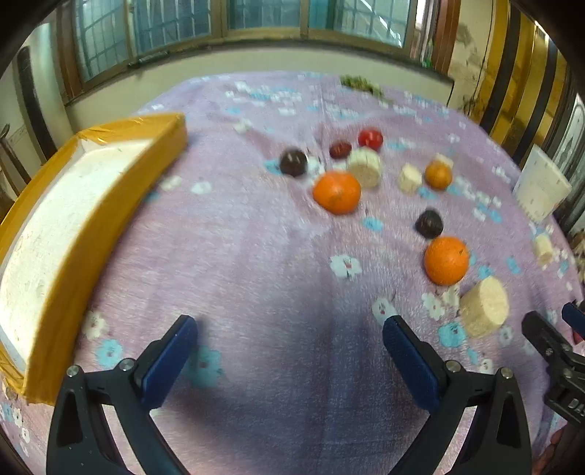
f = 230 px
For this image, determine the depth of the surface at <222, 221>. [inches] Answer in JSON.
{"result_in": 6.3}
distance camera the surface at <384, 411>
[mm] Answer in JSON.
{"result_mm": 89}
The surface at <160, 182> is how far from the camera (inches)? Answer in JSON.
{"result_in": 7.4}
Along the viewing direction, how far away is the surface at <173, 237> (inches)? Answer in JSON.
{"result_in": 5.9}
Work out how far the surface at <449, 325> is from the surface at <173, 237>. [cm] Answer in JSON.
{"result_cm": 20.4}
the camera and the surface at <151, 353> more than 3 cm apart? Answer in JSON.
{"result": true}
